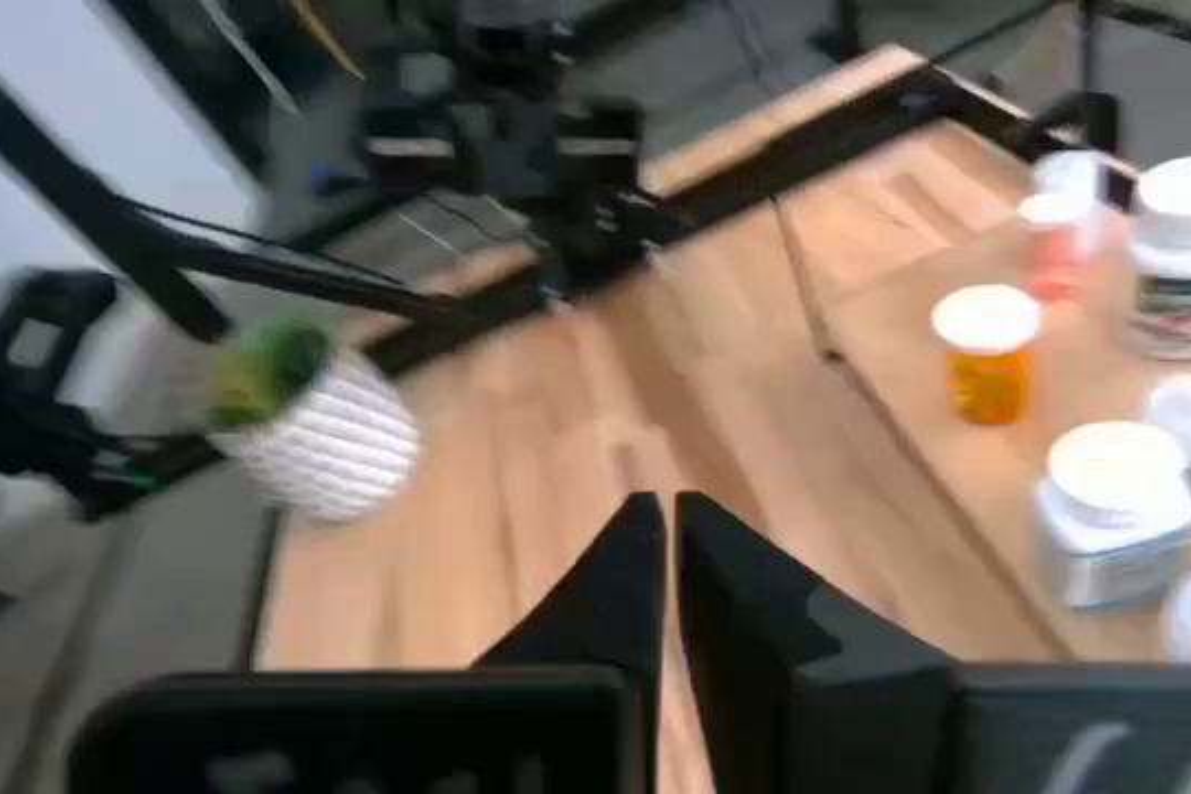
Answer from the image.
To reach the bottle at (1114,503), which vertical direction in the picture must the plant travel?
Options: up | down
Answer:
down
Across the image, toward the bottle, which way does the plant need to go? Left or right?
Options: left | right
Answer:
right
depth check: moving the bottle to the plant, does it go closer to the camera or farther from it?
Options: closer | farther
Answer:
farther
